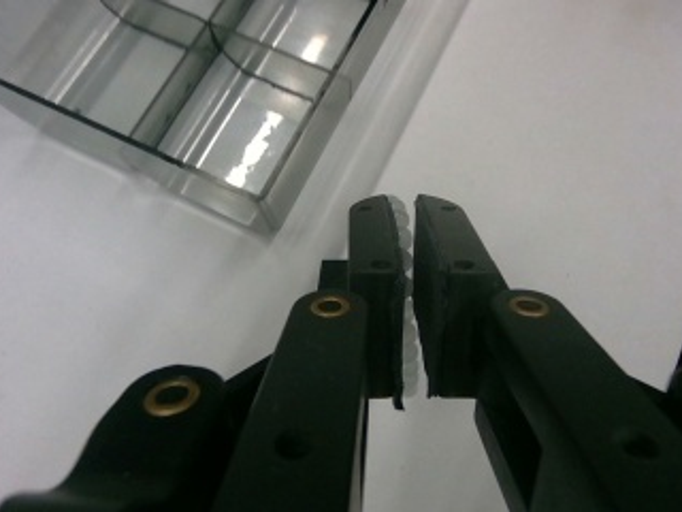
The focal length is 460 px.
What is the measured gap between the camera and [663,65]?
197 mm

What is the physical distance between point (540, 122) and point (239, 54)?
0.128 m

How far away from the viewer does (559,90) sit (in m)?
0.196

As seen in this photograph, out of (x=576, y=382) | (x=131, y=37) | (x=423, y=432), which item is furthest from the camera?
(x=131, y=37)

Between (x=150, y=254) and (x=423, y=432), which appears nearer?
(x=423, y=432)

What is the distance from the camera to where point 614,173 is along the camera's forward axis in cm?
18.5

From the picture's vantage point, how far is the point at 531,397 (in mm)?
61

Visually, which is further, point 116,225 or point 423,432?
point 116,225

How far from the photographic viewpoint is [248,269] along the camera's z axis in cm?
18.2

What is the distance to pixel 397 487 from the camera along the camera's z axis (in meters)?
0.159

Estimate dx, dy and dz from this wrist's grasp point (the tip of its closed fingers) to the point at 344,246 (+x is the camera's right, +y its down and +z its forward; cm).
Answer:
(-1.5, -0.6, 7.2)

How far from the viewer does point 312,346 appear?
0.070 m

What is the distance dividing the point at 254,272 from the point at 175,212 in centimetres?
4.1

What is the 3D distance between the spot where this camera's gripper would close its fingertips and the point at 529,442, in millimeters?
51

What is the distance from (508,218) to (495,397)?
11.9 centimetres

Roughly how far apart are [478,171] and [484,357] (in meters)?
0.122

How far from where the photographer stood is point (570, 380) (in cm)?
5.9

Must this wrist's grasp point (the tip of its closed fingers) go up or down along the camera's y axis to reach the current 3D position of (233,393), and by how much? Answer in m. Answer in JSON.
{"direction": "down", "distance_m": 0.018}

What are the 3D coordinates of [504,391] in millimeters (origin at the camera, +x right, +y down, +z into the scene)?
(27, 22, 74)

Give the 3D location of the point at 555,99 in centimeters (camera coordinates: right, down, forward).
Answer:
(9.3, -6.8, 19.5)

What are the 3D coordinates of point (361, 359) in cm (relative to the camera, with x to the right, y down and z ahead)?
(0.3, 1.5, 6.7)

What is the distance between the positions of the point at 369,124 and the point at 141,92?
98 millimetres

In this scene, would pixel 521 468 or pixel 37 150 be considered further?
pixel 37 150

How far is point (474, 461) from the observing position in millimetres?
159

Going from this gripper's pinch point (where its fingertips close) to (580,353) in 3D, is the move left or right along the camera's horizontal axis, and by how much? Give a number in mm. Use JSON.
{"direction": "right", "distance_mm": 18}

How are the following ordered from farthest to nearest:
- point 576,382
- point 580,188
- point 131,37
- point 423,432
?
point 131,37, point 580,188, point 423,432, point 576,382

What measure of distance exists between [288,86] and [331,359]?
154 mm
